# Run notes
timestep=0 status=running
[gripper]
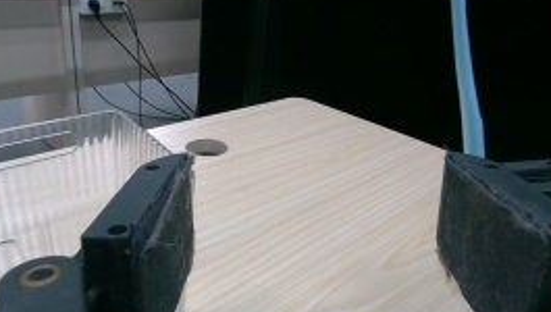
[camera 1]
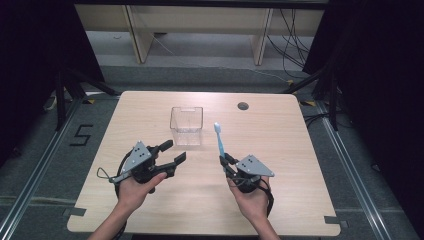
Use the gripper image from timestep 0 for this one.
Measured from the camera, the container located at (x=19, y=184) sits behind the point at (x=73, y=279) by twenty centimetres.
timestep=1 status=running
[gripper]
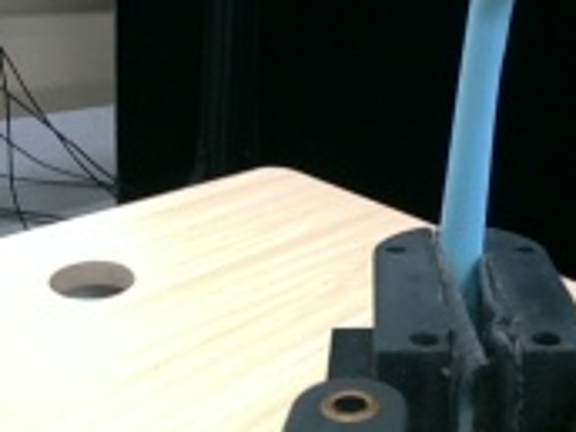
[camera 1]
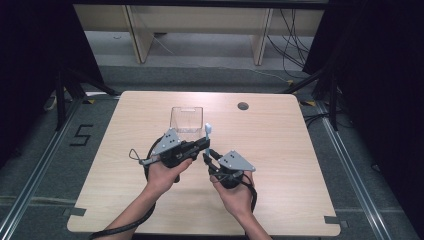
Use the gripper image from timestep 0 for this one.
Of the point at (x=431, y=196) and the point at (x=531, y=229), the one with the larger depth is the point at (x=431, y=196).
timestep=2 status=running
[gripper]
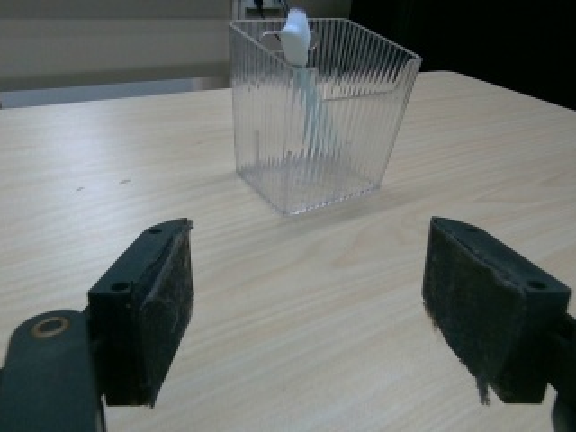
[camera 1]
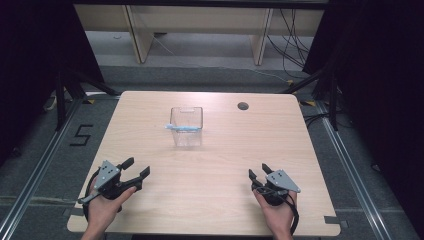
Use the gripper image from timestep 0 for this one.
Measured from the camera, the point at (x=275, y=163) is fifty centimetres away.
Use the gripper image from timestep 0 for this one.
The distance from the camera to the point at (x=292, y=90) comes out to one hundred fifty-one centimetres.
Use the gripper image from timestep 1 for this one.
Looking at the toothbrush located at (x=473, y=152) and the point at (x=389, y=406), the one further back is the toothbrush located at (x=473, y=152).
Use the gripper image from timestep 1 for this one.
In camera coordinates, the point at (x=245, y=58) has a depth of one hundred forty centimetres.
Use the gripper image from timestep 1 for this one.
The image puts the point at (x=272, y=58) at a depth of one hundred forty centimetres.
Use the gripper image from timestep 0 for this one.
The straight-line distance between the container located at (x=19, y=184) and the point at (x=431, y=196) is thirty-seven centimetres.
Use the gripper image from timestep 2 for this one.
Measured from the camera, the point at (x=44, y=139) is thirty-five centimetres away.
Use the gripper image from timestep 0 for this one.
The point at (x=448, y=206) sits ten centimetres from the camera.
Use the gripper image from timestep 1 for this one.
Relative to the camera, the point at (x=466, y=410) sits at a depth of eight centimetres.
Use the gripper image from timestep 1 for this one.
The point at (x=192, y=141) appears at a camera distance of one hundred fifty centimetres.
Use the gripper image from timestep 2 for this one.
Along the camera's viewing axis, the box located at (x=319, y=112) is twenty-five centimetres out.
